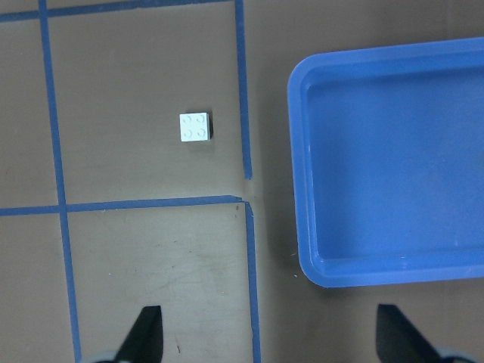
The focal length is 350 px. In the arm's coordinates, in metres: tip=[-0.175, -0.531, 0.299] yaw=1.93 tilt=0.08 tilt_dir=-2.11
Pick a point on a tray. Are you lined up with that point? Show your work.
Tray: at (303, 174)
Spot straight below the gripper: (265, 216)
Offset right in the image ~ 0.045 m
Offset up in the image ~ 0.057 m
Image right, in the arm's axes = (cos(yaw), sin(yaw)) = (cos(1.93), sin(1.93)) = (-0.352, 0.936)
Image up, in the arm's axes = (-sin(yaw), cos(yaw)) = (-0.936, -0.352)
Move = offset right * image right + offset up * image up = 0.045 * (-0.352, 0.936) + 0.057 * (-0.936, -0.352) = (-0.069, 0.022) m
New position = tip + move = (-0.175, -0.531) + (-0.069, 0.022) = (-0.244, -0.509) m
Distance to move = sqrt((-0.069)**2 + 0.022**2) = 0.072 m
Lined up (within 0.02 m)? 0.072 >= 0.02, so no
